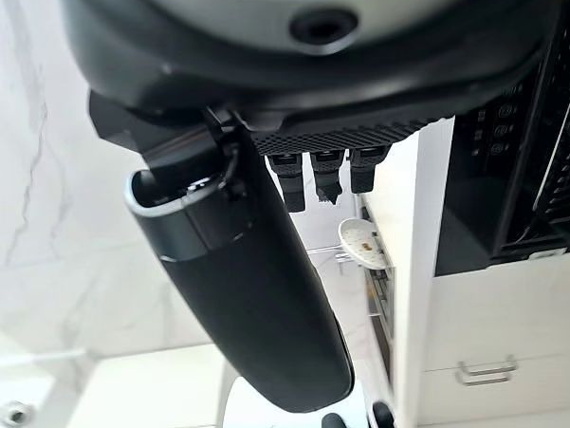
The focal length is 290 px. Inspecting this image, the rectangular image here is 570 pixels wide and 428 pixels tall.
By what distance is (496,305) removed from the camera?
57.9cm

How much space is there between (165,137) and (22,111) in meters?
1.083

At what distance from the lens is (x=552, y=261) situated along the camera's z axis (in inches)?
20.12

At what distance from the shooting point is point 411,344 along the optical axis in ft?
2.037

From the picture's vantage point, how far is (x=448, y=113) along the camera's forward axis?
61mm

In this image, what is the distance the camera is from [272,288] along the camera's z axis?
0.255ft

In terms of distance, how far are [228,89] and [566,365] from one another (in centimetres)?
112.2

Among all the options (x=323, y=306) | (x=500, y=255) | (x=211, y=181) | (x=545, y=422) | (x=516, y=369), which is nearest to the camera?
(x=211, y=181)

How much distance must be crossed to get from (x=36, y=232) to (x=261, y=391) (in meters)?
1.288

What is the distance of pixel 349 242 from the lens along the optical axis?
74.7 cm

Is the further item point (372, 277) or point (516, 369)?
point (372, 277)

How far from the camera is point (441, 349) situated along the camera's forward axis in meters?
0.682

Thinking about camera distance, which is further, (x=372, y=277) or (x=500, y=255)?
(x=372, y=277)

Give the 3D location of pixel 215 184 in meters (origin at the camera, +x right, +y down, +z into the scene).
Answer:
(-0.015, -0.006, 0.064)

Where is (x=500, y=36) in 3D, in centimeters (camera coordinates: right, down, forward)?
(3.4, -2.8, 4.6)

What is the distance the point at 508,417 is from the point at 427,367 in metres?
0.534

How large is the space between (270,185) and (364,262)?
68.4 cm

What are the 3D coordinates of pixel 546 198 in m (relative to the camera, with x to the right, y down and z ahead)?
(0.394, -0.023, 0.429)

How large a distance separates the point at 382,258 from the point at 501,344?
0.338 m

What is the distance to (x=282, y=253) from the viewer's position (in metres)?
0.078

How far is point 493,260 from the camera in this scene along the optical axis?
499 mm

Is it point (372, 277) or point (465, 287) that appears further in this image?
point (372, 277)

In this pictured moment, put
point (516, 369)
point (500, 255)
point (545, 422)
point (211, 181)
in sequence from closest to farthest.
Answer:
point (211, 181), point (500, 255), point (516, 369), point (545, 422)
